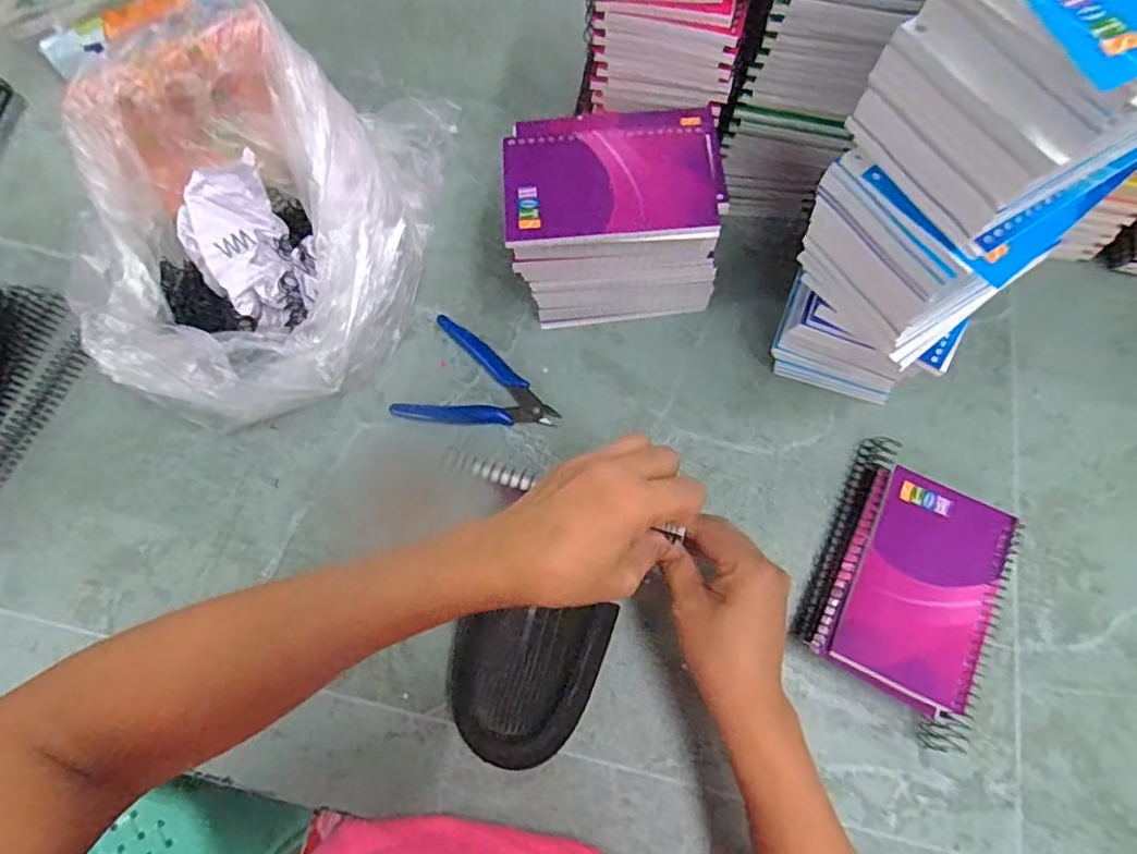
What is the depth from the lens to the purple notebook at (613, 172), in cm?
39.3
